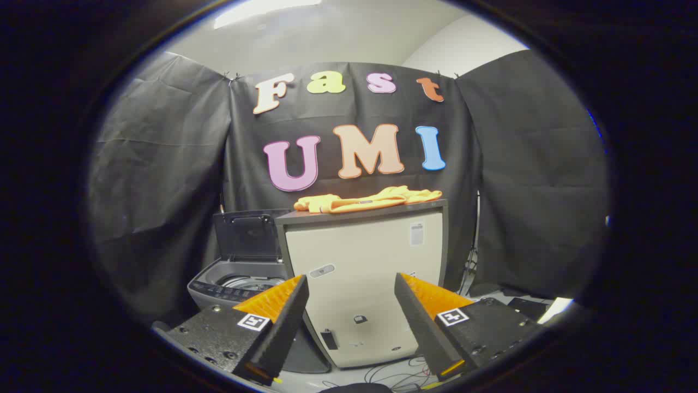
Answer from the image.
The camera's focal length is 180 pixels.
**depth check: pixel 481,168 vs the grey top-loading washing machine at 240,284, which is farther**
Pixel 481,168 is the farther one.

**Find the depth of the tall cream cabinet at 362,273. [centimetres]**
The depth is 36.7cm.

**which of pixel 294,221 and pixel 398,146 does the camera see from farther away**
Pixel 398,146, I'd say.

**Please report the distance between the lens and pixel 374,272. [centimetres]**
The camera is 37.1cm from pixel 374,272.

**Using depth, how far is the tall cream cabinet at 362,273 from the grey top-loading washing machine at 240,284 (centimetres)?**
Just about 51.6cm.

